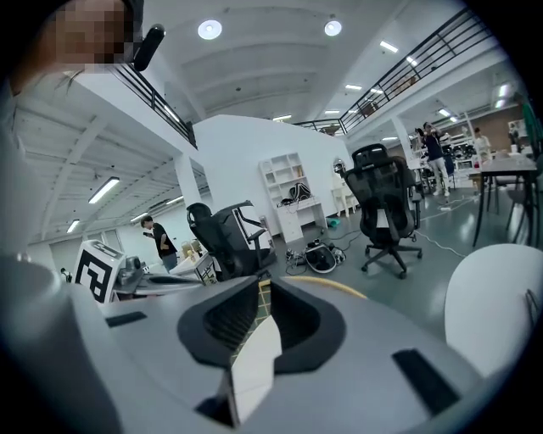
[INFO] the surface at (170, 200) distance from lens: 426 cm
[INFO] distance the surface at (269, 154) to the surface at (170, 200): 411 cm
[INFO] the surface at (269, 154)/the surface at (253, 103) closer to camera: the surface at (269, 154)
